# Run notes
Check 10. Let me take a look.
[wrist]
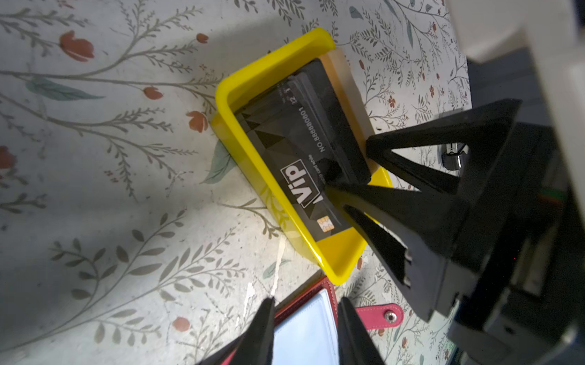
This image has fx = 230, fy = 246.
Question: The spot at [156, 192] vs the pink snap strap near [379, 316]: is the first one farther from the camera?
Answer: No.

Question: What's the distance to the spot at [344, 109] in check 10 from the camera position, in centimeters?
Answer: 12.8 cm.

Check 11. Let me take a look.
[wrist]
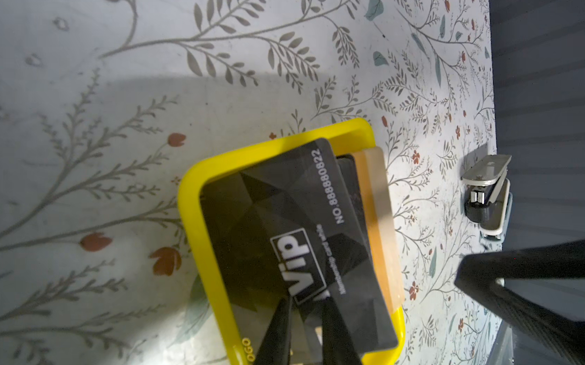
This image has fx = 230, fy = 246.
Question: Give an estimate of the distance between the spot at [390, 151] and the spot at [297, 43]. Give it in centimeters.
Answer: 11.7 cm.

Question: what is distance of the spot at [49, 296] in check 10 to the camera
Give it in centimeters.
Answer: 10.1 cm.

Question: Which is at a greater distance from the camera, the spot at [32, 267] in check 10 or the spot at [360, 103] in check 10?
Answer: The spot at [360, 103] in check 10.

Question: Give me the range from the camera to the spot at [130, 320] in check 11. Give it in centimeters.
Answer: 9.2 cm.

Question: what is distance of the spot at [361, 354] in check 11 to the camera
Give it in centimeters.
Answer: 9.4 cm.

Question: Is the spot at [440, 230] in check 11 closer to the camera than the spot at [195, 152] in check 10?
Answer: No.

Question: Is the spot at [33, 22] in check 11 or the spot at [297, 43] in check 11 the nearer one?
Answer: The spot at [33, 22] in check 11.

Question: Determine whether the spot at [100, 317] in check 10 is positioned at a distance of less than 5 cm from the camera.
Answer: No.

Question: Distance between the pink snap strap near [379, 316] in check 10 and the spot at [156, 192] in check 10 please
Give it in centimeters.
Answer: 19.5 cm.

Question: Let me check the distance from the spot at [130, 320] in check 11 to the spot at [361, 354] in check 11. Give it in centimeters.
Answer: 9.0 cm.

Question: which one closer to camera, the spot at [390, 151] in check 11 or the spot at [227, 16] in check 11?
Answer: The spot at [227, 16] in check 11.

